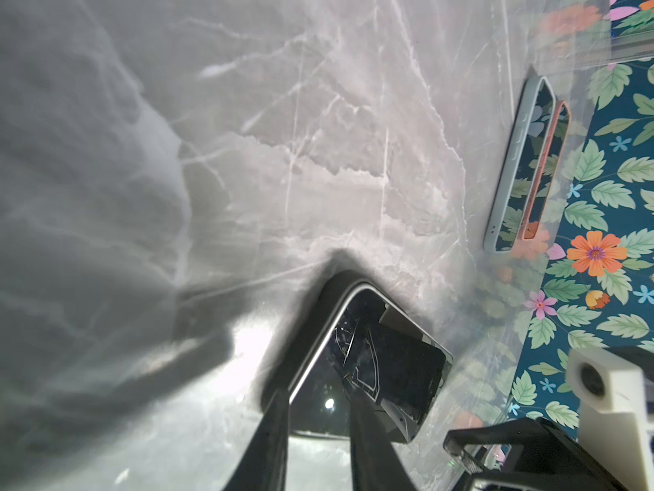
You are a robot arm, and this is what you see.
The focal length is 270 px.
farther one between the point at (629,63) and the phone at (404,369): the point at (629,63)
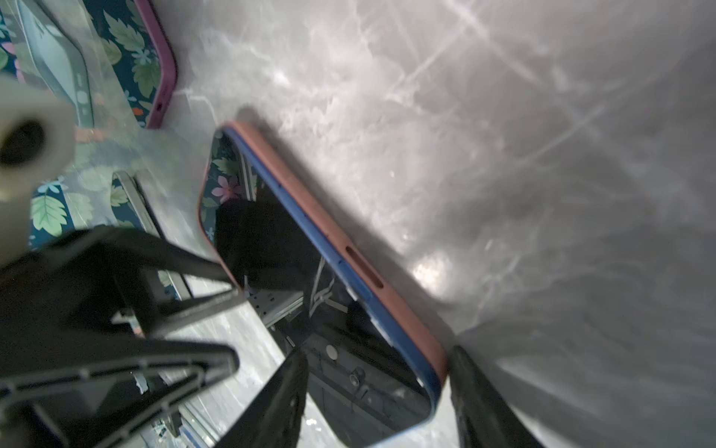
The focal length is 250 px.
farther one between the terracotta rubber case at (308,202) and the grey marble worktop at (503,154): the terracotta rubber case
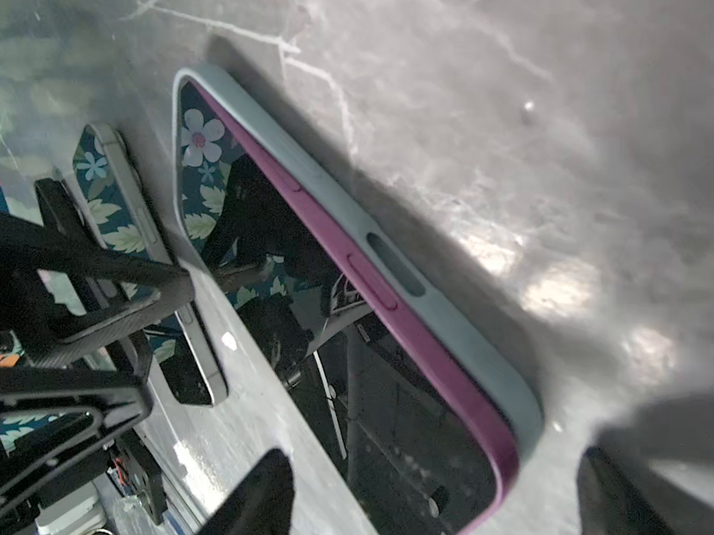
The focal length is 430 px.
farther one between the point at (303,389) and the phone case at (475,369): the point at (303,389)
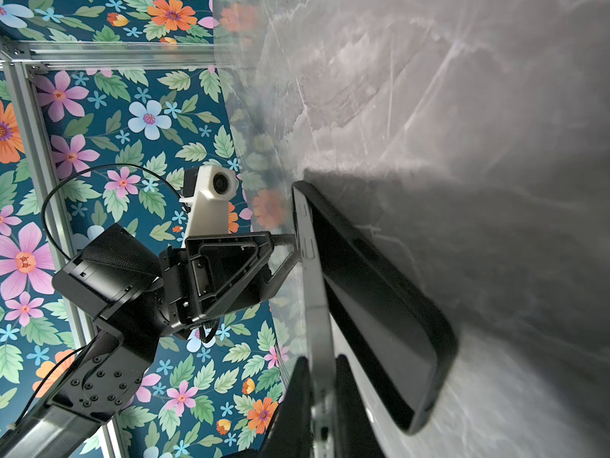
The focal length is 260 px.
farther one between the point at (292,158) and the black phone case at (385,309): the point at (292,158)
